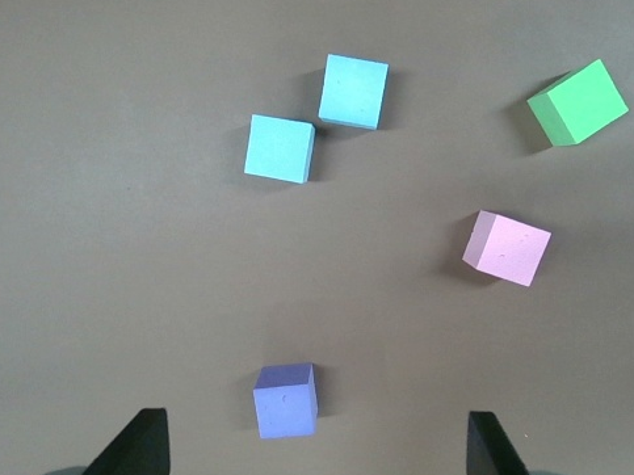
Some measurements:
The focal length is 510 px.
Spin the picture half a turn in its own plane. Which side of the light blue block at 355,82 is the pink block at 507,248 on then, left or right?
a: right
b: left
b
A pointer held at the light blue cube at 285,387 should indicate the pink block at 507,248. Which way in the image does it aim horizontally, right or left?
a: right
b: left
a
